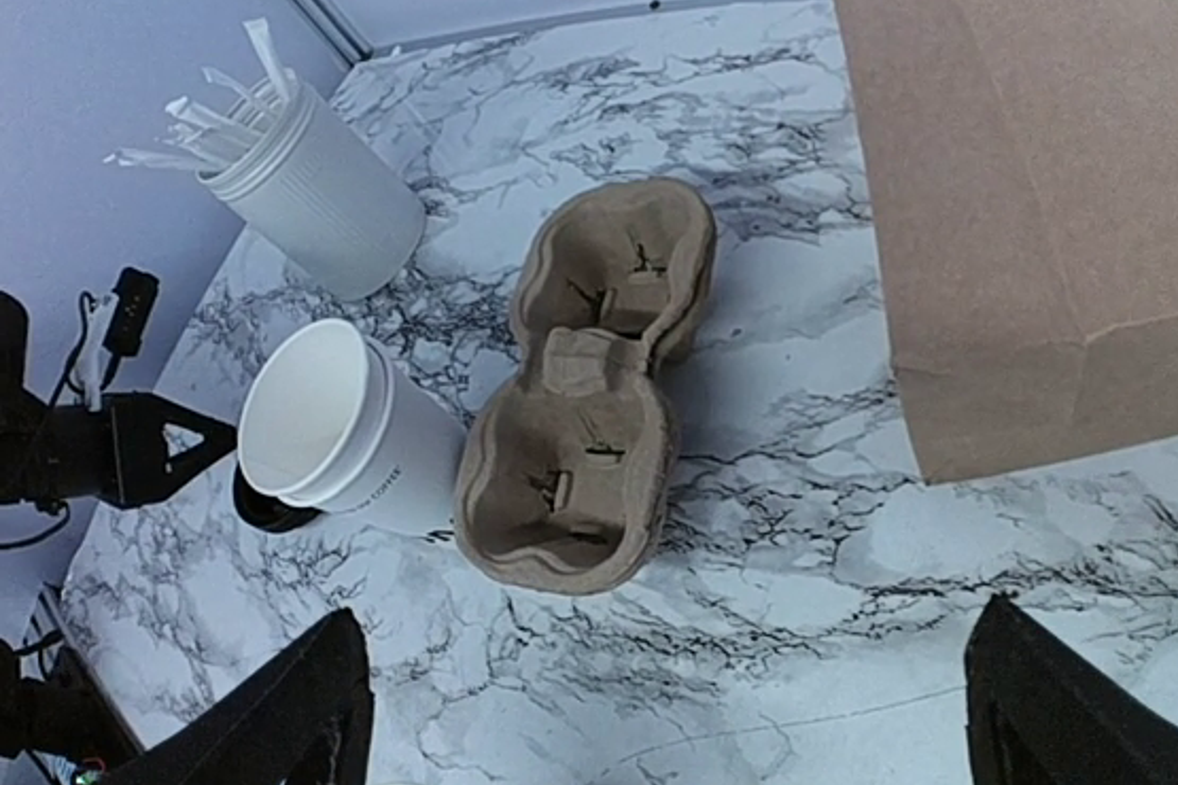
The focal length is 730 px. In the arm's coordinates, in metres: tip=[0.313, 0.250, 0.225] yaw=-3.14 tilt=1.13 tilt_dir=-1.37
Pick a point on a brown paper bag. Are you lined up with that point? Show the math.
Brown paper bag: at (1106, 94)
Where the gripper would land, going straight down: (875, 708)
Offset right in the picture ≈ 0.135 m
Offset up in the picture ≈ 0.176 m
Picture right, in the arm's axes = (cos(yaw), sin(yaw)) = (cos(-3.14), sin(-3.14)) = (-1.000, -0.002)
Picture up, in the arm's axes = (-sin(yaw), cos(yaw)) = (0.002, -1.000)
Move = offset right × picture right + offset up × picture up = 0.135 × (-1.000, -0.002) + 0.176 × (0.002, -1.000) = (-0.135, -0.176) m
Target = tip + move = (0.313, 0.250) + (-0.135, -0.176) = (0.178, 0.074) m
Distance to move = √((-0.135)² + (-0.176)²) = 0.222 m
Lined up (within 0.02 m)? 0.222 ≥ 0.02, so no
